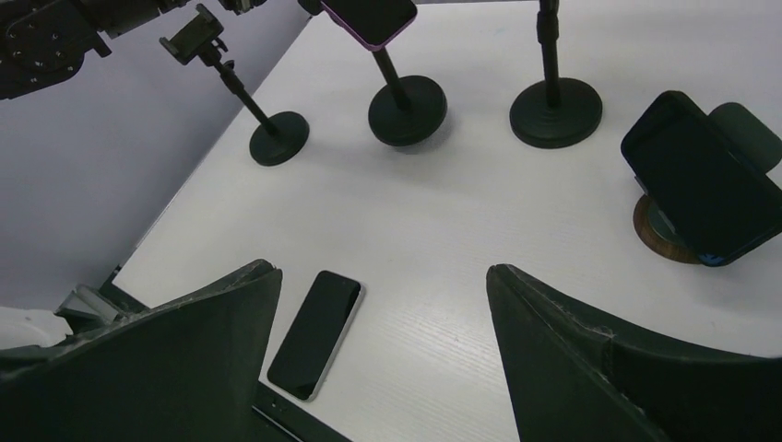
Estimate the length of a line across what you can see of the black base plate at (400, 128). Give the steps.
True size ~ 11.3 cm
Opposite edges: (371, 129), (444, 93)
Apparent size = sqrt((444 - 371)**2 + (129 - 93)**2) = 81 px
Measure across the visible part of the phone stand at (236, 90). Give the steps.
True size ~ 23.1 cm
Opposite edges: (182, 29), (294, 156)
Apparent size = sqrt((294 - 182)**2 + (156 - 29)**2) = 169 px
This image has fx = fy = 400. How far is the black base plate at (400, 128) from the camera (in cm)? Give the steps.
Distance from the camera = focal length * true size / apparent size = 400 * 11.3 / 81 = 55.8 cm
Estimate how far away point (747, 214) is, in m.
0.287
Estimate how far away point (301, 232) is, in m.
0.568
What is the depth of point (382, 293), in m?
0.475
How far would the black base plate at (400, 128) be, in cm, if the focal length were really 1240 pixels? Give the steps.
Distance from the camera = focal length * true size / apparent size = 1240 * 11.3 / 81 = 173.0 cm
